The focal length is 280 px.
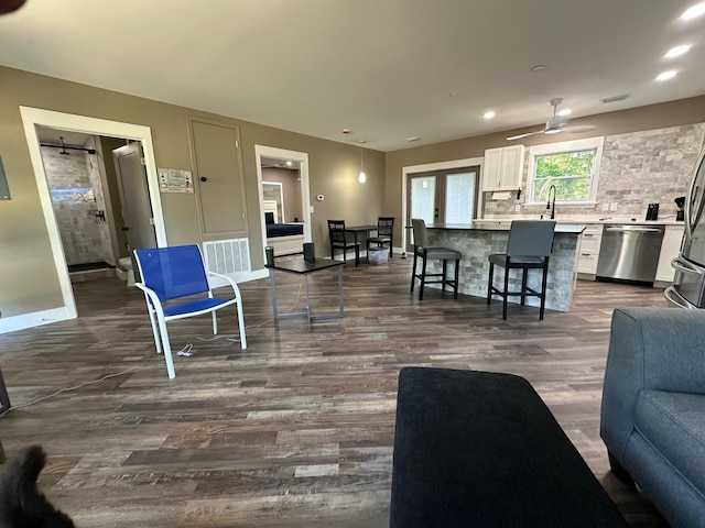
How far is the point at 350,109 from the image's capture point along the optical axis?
4160 mm

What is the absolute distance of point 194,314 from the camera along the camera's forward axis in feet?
7.11

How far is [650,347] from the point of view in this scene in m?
1.06

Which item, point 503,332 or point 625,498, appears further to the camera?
point 503,332

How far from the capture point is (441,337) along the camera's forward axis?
259 centimetres

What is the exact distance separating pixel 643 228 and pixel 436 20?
4.06 meters

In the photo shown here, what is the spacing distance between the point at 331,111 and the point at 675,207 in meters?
5.10

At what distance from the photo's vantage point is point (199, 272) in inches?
102

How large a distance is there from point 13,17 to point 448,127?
17.4 feet

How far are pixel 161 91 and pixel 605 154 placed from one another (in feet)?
21.0

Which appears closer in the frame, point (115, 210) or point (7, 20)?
point (7, 20)

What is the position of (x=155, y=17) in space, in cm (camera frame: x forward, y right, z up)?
(211, -146, 184)

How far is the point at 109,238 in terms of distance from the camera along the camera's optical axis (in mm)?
5469

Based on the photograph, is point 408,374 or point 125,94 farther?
point 125,94

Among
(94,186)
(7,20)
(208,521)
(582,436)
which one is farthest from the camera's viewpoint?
(94,186)

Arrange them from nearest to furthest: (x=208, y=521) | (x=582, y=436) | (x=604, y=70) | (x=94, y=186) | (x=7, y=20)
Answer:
(x=208, y=521) < (x=582, y=436) < (x=7, y=20) < (x=604, y=70) < (x=94, y=186)

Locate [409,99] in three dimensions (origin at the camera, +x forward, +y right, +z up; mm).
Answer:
(3805, 762, 2213)

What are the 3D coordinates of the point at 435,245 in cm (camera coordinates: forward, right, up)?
(425, 125, 27)

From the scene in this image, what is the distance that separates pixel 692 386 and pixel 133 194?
5.69 m

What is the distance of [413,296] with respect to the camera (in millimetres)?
3771

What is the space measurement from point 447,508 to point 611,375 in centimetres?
102

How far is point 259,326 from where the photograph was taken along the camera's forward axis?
2943mm

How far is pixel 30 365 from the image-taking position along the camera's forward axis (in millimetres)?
2250
